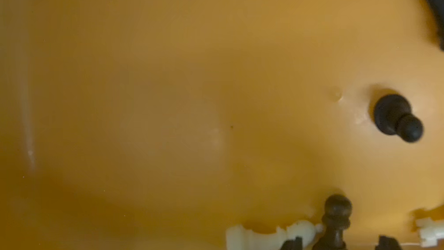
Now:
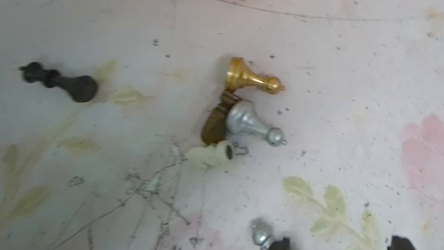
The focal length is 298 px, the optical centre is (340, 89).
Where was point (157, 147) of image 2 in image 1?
out of view
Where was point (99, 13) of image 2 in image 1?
out of view
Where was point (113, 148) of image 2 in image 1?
out of view
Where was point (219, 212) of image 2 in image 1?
out of view
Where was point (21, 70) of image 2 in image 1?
out of view
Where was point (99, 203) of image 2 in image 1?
out of view
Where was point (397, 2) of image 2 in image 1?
out of view
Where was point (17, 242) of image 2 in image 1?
out of view
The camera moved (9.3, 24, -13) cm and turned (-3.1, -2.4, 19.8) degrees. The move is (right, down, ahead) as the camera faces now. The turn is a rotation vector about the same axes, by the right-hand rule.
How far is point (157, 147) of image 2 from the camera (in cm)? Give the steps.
In image 1: out of view, so can't triangulate
Depth by eye ≈ 21.6 cm
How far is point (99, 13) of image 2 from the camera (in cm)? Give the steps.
In image 1: out of view, so can't triangulate
Depth by eye ≈ 22.5 cm
